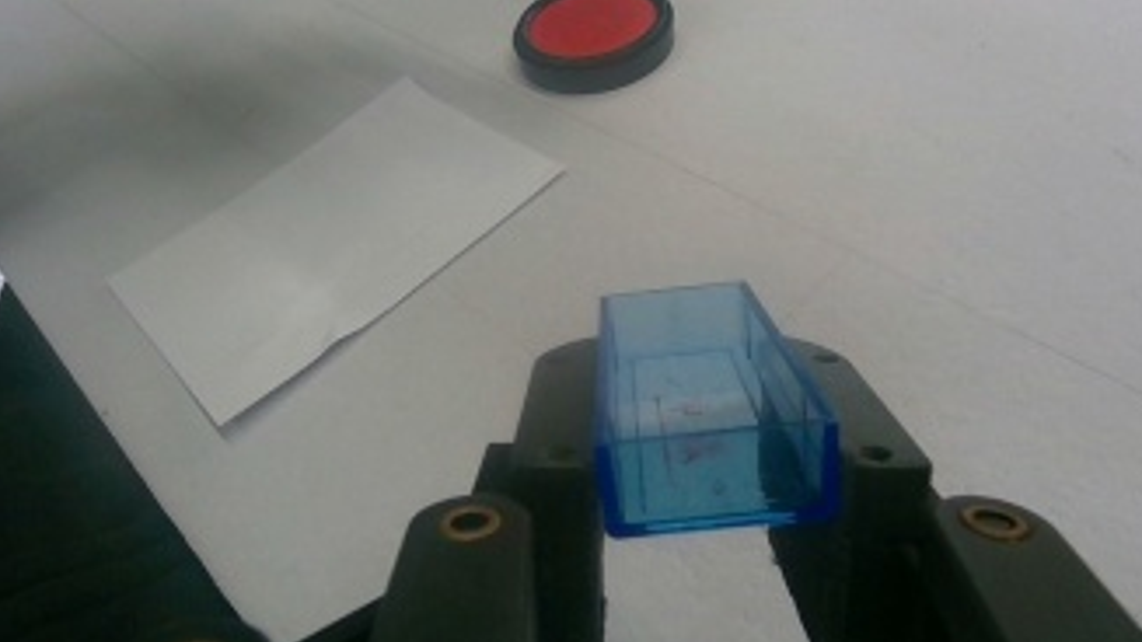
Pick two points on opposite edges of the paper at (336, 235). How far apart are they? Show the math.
True span ≈ 14.6 cm
Opposite edges: (165, 353), (490, 129)
Apparent span = √((490 - 165)² + (353 - 129)²) = 395 px
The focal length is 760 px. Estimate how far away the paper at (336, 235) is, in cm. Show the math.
Depth = focal length · true span / apparent span = 760 · 14.6 / 395 = 28.1 cm
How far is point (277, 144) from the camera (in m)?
0.324
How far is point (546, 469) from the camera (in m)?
0.076
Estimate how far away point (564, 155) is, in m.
0.291
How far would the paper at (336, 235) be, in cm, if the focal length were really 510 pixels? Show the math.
Depth = focal length · true span / apparent span = 510 · 14.6 / 395 = 18.9 cm
